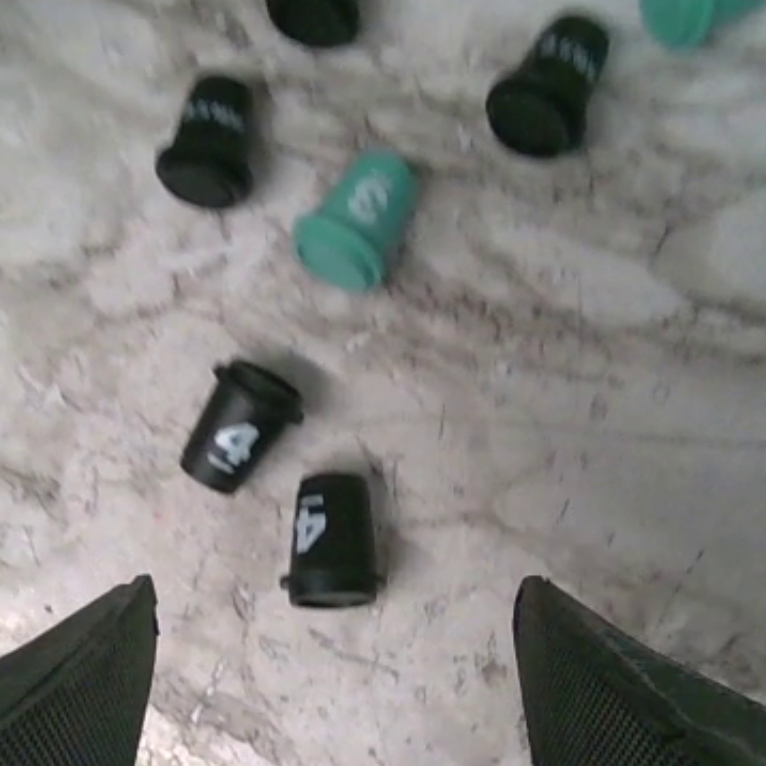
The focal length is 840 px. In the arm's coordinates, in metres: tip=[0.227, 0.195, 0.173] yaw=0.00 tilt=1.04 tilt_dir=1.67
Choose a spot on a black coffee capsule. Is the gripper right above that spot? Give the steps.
Black coffee capsule: at (535, 108)
Spot straight below the gripper: (406, 620)
Error right in the image ≈ 0.050 m
Error up in the image ≈ 0.168 m
Image right, in the arm's axes = (cos(yaw), sin(yaw)) = (cos(0.00), sin(0.00)) = (1.000, 0.000)
Image up, in the arm's axes = (-sin(yaw), cos(yaw)) = (0.000, 1.000)
Move = error right × image right + error up × image up = 0.050 × (1.000, 0.000) + 0.168 × (0.000, 1.000) = (0.050, 0.168) m
Target = tip + move = (0.227, 0.195) + (0.050, 0.168) = (0.277, 0.363) m
Distance to move = √(0.050² + 0.168²) = 0.175 m
Lined up (within 0.02 m)? 0.175 ≥ 0.02, so no
